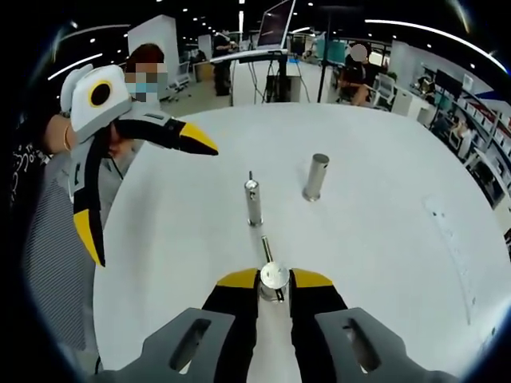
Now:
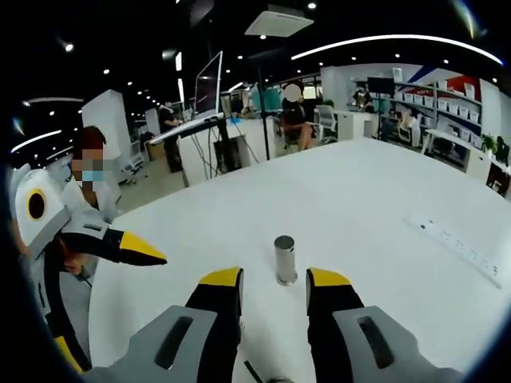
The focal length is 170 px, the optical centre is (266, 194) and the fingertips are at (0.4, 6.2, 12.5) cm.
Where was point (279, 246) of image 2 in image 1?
[316, 159]
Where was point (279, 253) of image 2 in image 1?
[313, 166]
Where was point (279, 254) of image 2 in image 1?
[313, 167]
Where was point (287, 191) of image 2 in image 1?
[331, 132]
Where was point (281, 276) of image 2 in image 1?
[307, 191]
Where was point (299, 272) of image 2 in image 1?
[321, 195]
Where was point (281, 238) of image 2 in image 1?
[318, 155]
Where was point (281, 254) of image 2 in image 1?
[315, 167]
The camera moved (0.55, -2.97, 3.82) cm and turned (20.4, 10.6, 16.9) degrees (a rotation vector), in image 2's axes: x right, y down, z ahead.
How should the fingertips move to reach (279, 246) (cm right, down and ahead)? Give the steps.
In image 1: (316, 159)
Lens distortion: too large to triangulate
Depth ≈ 15.0 cm
Right of the camera ≈ 1.2 cm
Down from the camera ≈ 4.8 cm
Offset = (right, down, depth) - fingertips = (1.2, 4.8, 15.0) - (0.4, 6.2, 12.5) = (0.8, -1.4, 2.5) cm
Would the fingertips close on that exact spot? no
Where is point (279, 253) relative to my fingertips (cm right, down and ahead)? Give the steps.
In image 1: (313, 166)
Lens distortion: too large to triangulate
Depth ≈ 15.1 cm
Right of the camera ≈ 1.2 cm
Down from the camera ≈ 5.5 cm
Offset = (right, down, depth) - fingertips = (1.2, 5.5, 15.1) - (0.4, 6.2, 12.5) = (0.8, -0.7, 2.6) cm
Would the fingertips close on that exact spot? no
